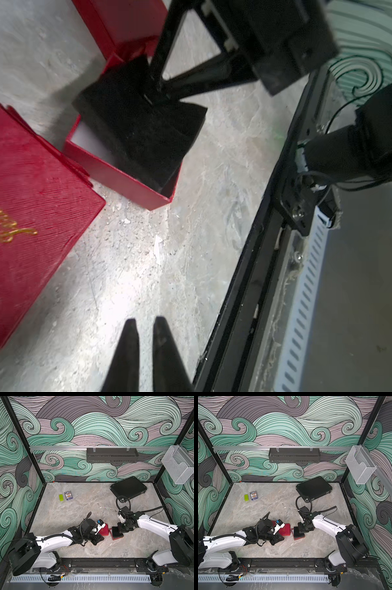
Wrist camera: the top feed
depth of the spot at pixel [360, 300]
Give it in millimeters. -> 395 millimeters
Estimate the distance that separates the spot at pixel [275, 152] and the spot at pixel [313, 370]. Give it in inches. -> 9.8 inches
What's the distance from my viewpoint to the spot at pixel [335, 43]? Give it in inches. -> 4.3 inches
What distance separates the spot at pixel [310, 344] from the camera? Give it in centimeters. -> 28.8 centimeters
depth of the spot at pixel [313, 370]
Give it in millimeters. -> 282 millimeters
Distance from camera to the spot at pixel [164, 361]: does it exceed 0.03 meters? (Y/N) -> Y
